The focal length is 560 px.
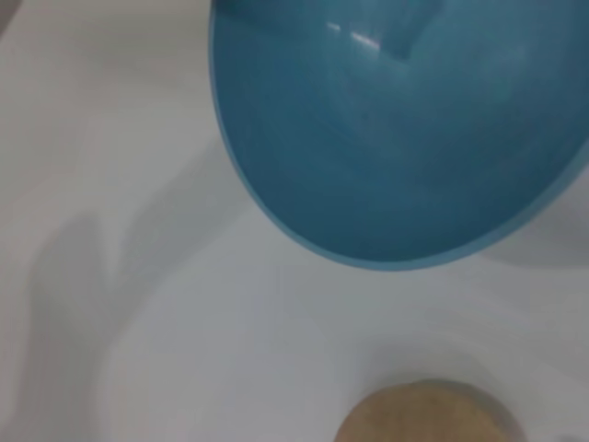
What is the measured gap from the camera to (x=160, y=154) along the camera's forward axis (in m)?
0.371

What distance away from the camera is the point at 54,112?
1.439 ft

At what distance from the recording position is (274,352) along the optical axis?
291 mm

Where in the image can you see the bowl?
(395, 138)

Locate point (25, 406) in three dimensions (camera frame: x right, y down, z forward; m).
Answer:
(-0.183, 0.122, 0.374)

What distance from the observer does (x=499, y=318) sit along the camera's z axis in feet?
0.820

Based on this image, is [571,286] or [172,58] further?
[172,58]

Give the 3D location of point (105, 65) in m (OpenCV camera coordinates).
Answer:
(-0.145, -0.116, 0.418)

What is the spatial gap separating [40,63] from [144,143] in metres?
0.156

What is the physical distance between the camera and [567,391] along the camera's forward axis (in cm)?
23.0

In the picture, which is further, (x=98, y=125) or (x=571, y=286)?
(x=98, y=125)

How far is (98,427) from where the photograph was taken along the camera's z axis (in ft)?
1.111

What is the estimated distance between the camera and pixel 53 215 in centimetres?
41.3

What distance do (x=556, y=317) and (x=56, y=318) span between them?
30.7 centimetres

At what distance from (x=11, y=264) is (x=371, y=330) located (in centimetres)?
29.6

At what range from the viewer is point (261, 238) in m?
0.320

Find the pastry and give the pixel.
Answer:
[427, 412]

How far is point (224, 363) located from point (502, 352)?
0.144 metres
